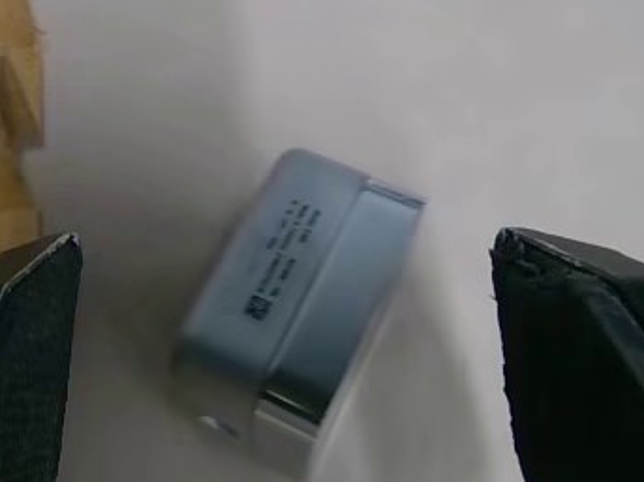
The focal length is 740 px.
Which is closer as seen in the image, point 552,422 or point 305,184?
point 552,422

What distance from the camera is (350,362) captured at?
10.5cm

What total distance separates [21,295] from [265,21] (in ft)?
0.379

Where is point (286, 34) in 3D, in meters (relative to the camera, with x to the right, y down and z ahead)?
(-0.008, -0.048, 0.171)

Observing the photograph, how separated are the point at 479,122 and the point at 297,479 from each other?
3.34 inches

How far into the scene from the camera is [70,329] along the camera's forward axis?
97mm

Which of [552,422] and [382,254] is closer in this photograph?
[552,422]

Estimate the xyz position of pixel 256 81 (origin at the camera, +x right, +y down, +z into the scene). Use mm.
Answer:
(-15, -35, 163)

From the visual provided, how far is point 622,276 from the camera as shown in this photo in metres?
0.080

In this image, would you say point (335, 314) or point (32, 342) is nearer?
point (32, 342)

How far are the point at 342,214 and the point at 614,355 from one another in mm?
50

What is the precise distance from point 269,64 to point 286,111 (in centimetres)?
1.4

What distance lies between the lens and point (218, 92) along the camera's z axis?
0.160m

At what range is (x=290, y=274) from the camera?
109 mm

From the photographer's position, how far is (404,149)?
0.158 metres

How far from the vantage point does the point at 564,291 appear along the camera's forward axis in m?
0.082

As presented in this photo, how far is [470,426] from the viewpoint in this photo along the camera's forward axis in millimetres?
130

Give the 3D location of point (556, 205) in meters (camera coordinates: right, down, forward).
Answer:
(0.045, -0.007, 0.154)

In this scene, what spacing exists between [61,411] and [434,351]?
6.9 centimetres

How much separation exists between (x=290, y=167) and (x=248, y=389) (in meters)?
0.036

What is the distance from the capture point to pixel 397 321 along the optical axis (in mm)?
137
